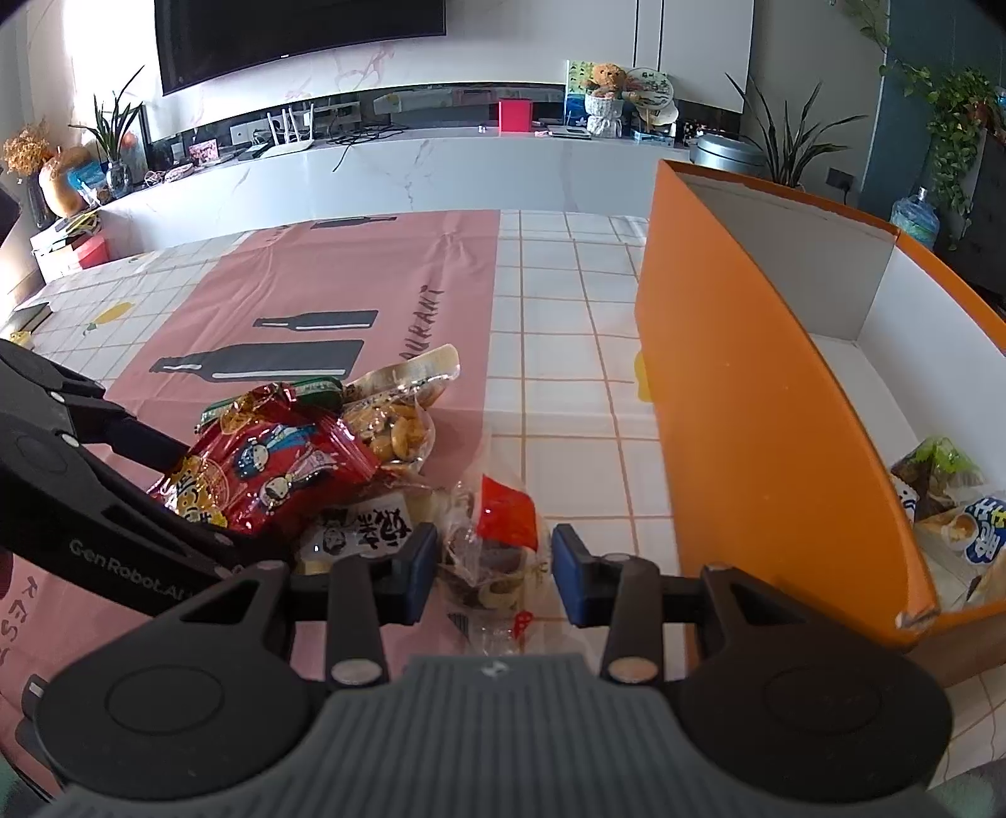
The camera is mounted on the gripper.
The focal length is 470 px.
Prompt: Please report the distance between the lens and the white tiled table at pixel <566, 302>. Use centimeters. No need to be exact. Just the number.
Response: 34

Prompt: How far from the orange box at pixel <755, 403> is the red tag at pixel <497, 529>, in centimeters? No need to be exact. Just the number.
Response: 9

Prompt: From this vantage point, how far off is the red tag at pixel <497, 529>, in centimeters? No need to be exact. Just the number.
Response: 13

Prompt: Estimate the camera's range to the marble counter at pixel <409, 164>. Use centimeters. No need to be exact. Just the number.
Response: 145

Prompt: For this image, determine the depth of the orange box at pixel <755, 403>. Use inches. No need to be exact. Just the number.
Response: 5

